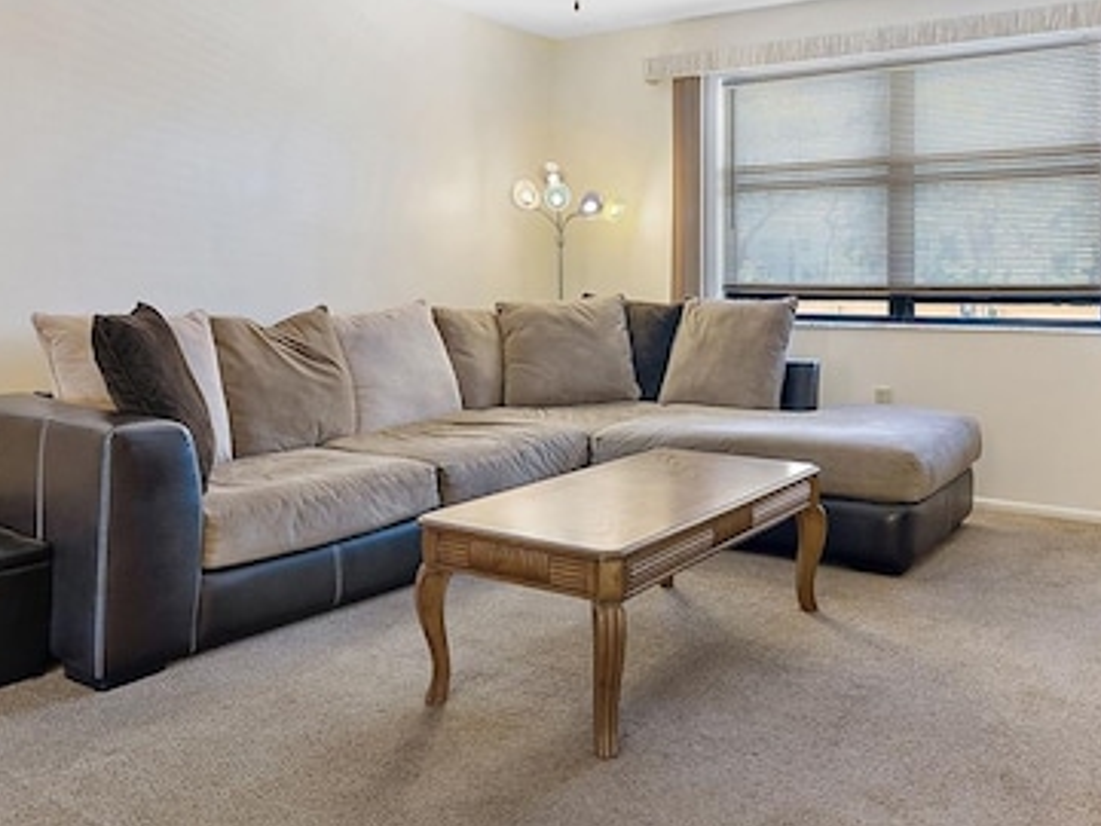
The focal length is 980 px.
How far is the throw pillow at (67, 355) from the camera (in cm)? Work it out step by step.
Opposite edges: (62, 313), (82, 406)
Actual size ≈ 29.6 cm
Size in the image = √((82 − 62)² + (406 − 313)²) = 95 px
Distance = focal length × actual size ÷ size in the image = 980 × 29.6 ÷ 95 = 305.3 cm
